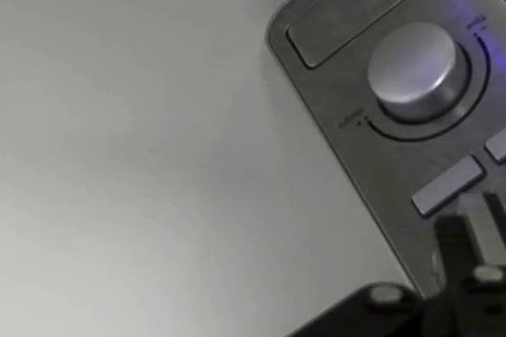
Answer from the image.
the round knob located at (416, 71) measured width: 3 centimeters
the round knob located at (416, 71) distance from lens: 22 centimeters
